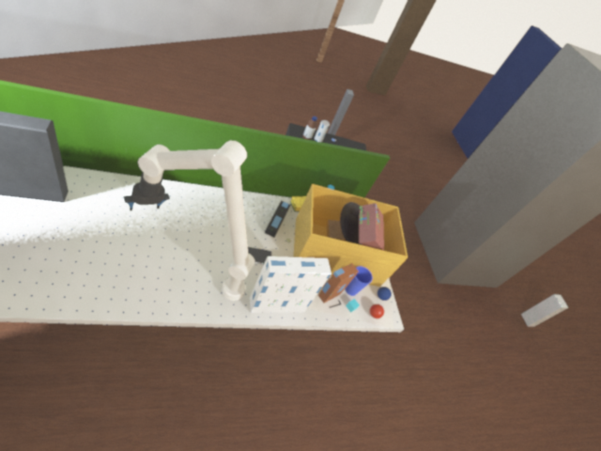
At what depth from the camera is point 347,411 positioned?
185.6 cm

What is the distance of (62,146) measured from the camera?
4.766 ft

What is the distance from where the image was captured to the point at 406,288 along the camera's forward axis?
2.488m

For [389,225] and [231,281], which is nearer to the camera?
[231,281]

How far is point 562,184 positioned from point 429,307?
105.7cm

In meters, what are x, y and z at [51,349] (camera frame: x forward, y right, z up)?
(1.622, -1.095, -0.547)

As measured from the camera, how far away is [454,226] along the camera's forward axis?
2.507 meters

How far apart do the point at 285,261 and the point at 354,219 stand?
1.515 feet

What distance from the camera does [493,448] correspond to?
6.465 ft

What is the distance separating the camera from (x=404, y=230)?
285.8cm

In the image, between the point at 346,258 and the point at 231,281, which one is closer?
the point at 231,281

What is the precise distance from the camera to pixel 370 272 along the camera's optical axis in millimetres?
1410

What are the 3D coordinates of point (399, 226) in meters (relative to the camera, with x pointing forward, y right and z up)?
(1.477, 0.396, -0.006)

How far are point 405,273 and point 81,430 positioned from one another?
2.005 metres

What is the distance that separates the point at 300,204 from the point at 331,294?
466 millimetres

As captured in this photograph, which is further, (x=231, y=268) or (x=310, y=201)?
(x=310, y=201)

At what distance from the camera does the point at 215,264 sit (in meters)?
1.354
